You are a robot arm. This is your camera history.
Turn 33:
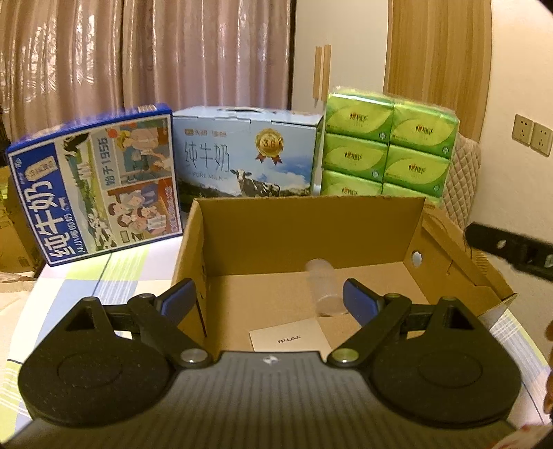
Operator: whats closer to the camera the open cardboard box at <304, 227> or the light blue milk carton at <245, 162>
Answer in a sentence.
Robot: Between the open cardboard box at <304, 227> and the light blue milk carton at <245, 162>, the one more in the foreground is the open cardboard box.
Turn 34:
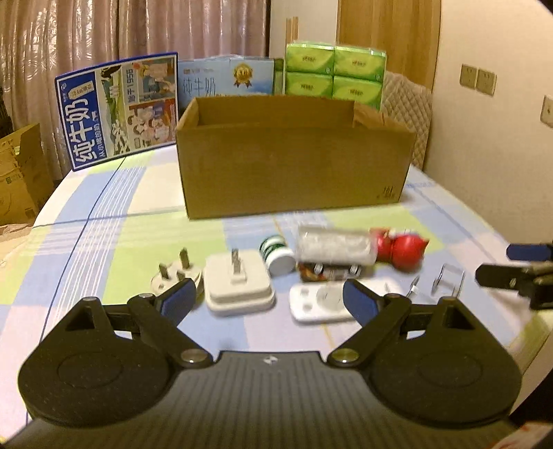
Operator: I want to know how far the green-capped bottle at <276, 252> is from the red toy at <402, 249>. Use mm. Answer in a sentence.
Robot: distance from the green-capped bottle at <276, 252> to the red toy at <402, 249> is roughly 138 millimeters
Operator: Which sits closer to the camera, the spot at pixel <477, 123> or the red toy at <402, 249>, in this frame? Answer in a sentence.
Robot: Of the spot at pixel <477, 123> and the red toy at <402, 249>, the lower depth value goes to the red toy at <402, 249>.
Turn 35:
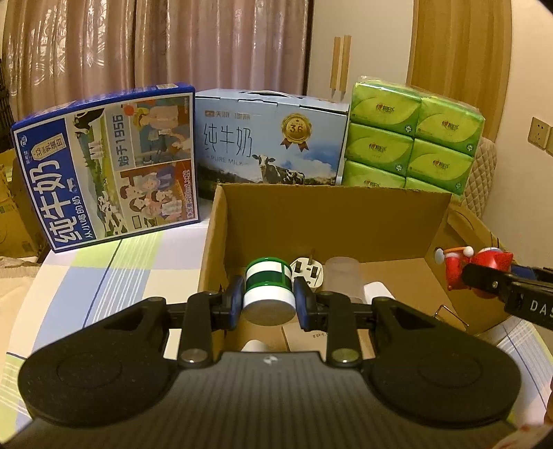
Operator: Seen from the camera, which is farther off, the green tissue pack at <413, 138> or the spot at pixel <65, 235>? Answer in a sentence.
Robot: Between the green tissue pack at <413, 138> and the spot at pixel <65, 235>, the object deeper in the scene is the green tissue pack at <413, 138>.
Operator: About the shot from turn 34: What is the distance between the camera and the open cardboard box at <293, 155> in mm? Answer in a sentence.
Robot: The camera depth at the open cardboard box at <293, 155> is 308 millimeters.
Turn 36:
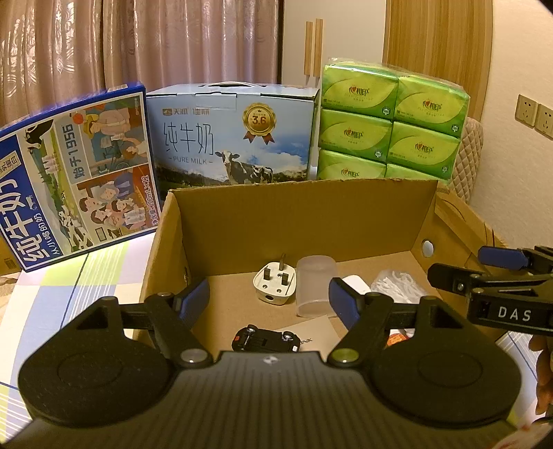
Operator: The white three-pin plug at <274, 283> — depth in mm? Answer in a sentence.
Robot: The camera is separated from the white three-pin plug at <274, 283> by 288 millimeters.
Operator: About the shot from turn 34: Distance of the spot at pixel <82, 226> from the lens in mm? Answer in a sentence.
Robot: The z-distance from the camera to the spot at pixel <82, 226> is 318 millimeters.
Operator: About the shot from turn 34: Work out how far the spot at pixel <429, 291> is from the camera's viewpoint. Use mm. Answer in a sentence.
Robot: Judging by eye, the spot at pixel <429, 291> is 245 millimeters from the camera.
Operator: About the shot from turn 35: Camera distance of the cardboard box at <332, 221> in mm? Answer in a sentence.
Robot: The cardboard box at <332, 221> has a depth from the camera of 316 millimeters.
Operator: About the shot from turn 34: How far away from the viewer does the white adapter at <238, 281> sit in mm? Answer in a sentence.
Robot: The range from the camera to the white adapter at <238, 281> is 221 millimeters.
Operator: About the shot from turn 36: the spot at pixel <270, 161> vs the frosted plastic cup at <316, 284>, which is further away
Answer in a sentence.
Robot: As for the spot at pixel <270, 161> and the frosted plastic cup at <316, 284>, the farther away is the spot at pixel <270, 161>.
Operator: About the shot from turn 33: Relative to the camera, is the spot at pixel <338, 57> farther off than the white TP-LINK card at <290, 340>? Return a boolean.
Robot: true
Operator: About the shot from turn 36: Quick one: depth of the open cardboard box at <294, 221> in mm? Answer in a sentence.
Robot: The open cardboard box at <294, 221> appears at a camera distance of 284 millimeters.
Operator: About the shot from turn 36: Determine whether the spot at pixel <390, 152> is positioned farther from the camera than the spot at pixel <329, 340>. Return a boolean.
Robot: true
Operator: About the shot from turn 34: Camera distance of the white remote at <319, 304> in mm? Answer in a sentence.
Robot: The white remote at <319, 304> is at a depth of 216 millimeters.
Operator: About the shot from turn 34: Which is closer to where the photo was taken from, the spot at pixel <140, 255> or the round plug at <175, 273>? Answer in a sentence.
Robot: Depth-wise, of the spot at pixel <140, 255> and the round plug at <175, 273>, the nearer is the round plug at <175, 273>.
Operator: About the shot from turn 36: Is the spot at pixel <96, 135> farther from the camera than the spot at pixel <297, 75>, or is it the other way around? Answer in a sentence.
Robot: Comparing how far the spot at pixel <96, 135> and the spot at pixel <297, 75> are from the camera, the farther is the spot at pixel <297, 75>.
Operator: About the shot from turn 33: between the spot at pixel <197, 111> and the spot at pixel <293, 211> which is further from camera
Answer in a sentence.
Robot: Of the spot at pixel <197, 111> and the spot at pixel <293, 211>, the one sitting further away is the spot at pixel <197, 111>.
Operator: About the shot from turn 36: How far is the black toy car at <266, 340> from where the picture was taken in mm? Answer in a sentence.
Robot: The z-distance from the camera to the black toy car at <266, 340> is 219 millimeters.
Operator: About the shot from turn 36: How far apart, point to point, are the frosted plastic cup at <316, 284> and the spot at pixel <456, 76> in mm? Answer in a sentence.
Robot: The distance of the frosted plastic cup at <316, 284> from the spot at pixel <456, 76> is about 730 millimeters.
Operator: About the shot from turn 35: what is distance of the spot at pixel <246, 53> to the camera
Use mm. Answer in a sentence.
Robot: The camera sees the spot at pixel <246, 53> at a depth of 1057 millimeters.
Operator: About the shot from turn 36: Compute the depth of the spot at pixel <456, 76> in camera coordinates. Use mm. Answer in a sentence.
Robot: The distance between the lens and the spot at pixel <456, 76> is 515 millimeters.
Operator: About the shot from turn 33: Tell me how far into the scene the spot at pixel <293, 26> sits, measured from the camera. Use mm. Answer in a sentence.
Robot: The spot at pixel <293, 26> appears at a camera distance of 1037 millimeters.
